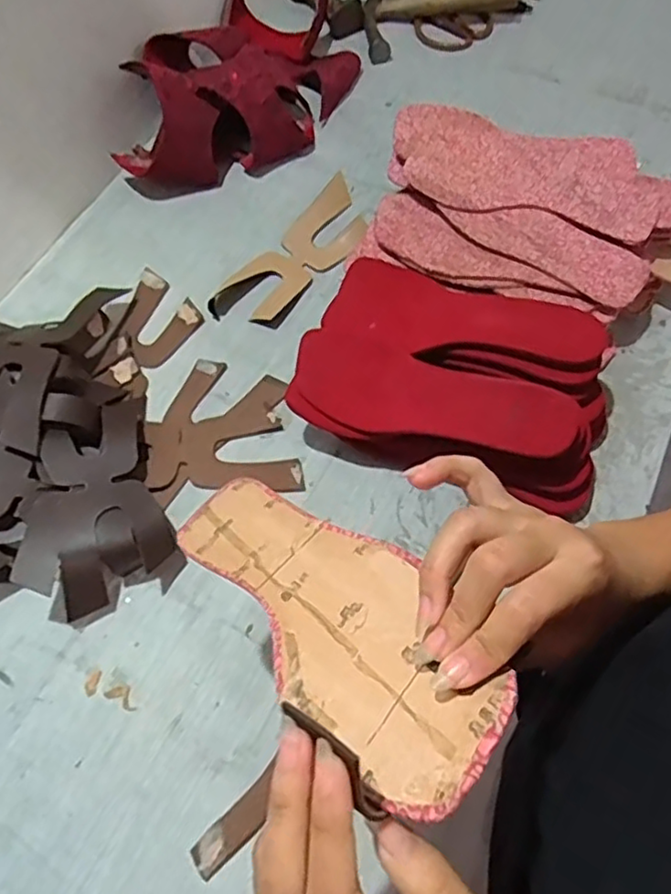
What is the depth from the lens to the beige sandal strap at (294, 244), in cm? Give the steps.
Edges: (216, 318), (349, 188)
Physical span across the line of sight ≈ 19.9 cm
Span in the image = √((349 − 216)² + (318 − 188)²) = 186 px
Focal length ≈ 650 px
Depth = focal length × physical span ÷ span in the image = 650 × 19.9 ÷ 186 = 69.5 cm
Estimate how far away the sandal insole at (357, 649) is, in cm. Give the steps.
Edges: (222, 486), (474, 784)
Physical span across the line of sight ≈ 18.4 cm
Span in the image = √((474 − 222)² + (784 − 486)²) = 390 px
Depth = focal length × physical span ÷ span in the image = 650 × 18.4 ÷ 390 = 30.7 cm
